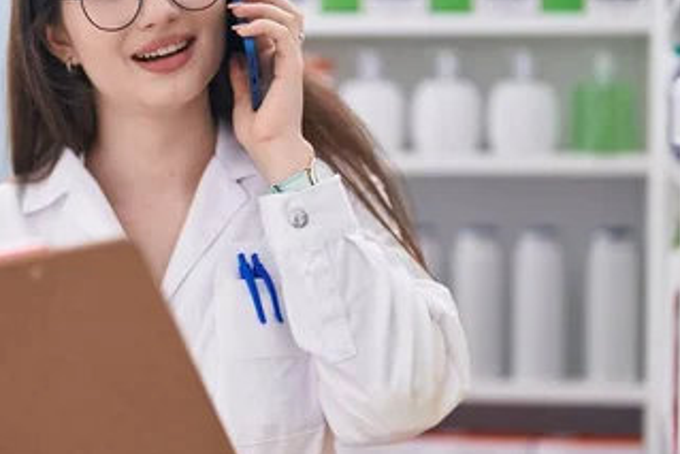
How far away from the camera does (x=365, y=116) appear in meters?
3.29

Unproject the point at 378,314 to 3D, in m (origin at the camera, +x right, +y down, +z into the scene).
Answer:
(0.04, 0.10, 1.63)

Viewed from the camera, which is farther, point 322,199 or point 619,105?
point 619,105

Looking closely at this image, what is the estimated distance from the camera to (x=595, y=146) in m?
3.26

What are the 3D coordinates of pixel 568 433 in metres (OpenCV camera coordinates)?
(0.57, 0.52, 3.60)

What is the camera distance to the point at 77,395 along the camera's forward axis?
1202 mm

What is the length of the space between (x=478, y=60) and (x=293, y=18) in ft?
6.07

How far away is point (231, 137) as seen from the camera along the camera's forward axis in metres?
1.84

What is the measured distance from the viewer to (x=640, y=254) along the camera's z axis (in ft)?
11.6

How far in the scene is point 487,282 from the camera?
3269mm

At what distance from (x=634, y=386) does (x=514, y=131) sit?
63 cm

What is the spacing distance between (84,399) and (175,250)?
0.55 m

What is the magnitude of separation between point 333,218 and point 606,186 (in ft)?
6.64

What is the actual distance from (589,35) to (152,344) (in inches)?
91.5

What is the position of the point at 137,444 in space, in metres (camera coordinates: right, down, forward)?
(-0.18, 0.19, 1.25)

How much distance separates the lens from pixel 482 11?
10.5ft

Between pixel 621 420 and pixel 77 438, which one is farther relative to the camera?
pixel 621 420

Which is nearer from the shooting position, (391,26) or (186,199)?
(186,199)

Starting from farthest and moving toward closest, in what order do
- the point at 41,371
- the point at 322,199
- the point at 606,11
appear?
the point at 606,11 → the point at 322,199 → the point at 41,371

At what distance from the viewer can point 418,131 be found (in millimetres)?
3286

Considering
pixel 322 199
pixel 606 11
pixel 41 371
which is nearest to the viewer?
pixel 41 371

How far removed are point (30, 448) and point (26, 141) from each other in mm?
689

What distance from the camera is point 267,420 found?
1686mm
